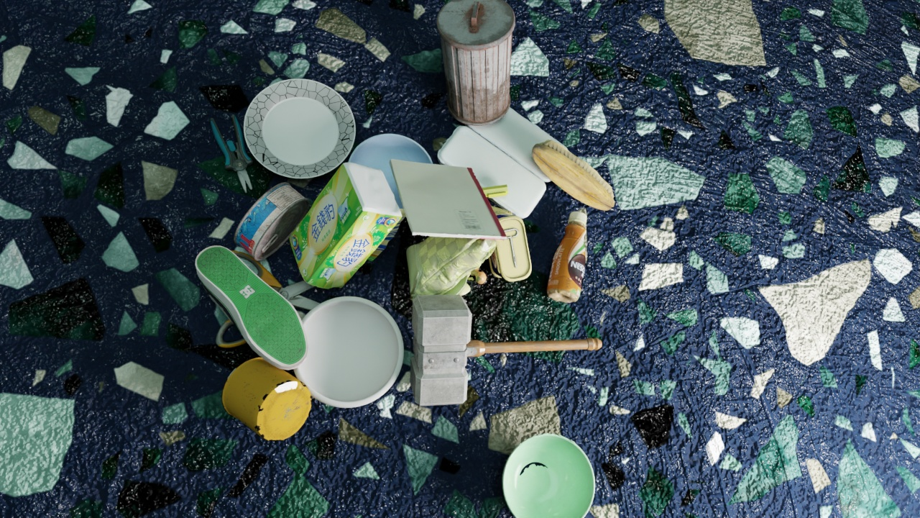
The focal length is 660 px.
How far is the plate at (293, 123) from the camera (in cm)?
115.4
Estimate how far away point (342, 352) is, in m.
1.03
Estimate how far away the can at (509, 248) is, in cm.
113.8
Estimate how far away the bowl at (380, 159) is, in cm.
116.2
